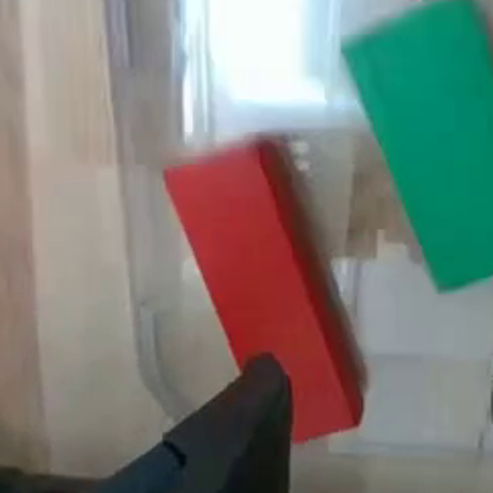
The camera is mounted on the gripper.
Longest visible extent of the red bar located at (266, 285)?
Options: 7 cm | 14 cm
7 cm
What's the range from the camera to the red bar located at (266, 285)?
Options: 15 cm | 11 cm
15 cm
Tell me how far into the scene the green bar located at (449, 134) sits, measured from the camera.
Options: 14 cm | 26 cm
14 cm
